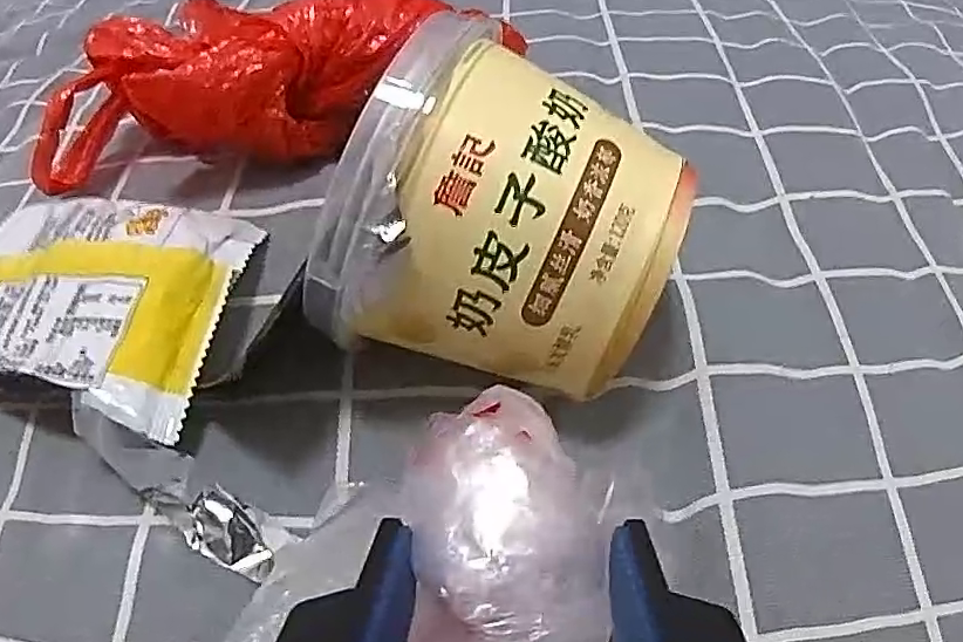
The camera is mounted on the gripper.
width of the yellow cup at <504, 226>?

2.8 inches

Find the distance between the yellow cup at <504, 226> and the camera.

5.5 inches

